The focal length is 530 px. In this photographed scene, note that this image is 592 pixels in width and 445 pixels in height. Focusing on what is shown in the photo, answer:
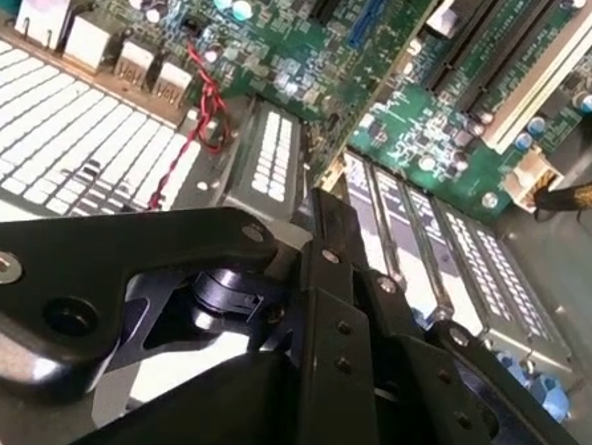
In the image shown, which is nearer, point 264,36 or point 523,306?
point 523,306

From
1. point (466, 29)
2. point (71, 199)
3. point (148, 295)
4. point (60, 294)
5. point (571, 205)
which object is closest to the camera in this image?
point (60, 294)

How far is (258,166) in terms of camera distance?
0.614 ft

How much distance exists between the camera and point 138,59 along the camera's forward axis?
23.0cm

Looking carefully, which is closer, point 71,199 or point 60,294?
point 60,294

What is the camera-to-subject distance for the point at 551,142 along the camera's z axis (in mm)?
259

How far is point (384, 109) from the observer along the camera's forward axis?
253 mm

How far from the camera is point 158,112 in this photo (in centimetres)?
22.5

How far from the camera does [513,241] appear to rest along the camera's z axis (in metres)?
0.269

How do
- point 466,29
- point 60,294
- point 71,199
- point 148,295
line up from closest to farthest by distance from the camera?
point 60,294
point 148,295
point 71,199
point 466,29

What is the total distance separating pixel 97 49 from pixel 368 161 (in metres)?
0.132

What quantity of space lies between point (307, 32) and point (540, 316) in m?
0.159

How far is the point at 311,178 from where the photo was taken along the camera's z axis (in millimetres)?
200

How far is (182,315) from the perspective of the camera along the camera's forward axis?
10.7cm

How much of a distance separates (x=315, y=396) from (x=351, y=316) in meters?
0.026

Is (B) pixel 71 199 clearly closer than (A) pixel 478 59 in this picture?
Yes

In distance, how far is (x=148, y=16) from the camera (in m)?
0.225

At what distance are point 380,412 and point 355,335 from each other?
1.3 centimetres

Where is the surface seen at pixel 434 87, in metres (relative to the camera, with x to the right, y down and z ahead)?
(0.063, -0.061, 0.238)

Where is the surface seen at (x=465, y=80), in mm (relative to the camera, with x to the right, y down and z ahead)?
(79, -66, 246)

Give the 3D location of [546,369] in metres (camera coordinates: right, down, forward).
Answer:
(0.092, 0.054, 0.188)

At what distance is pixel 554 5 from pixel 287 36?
0.380 feet
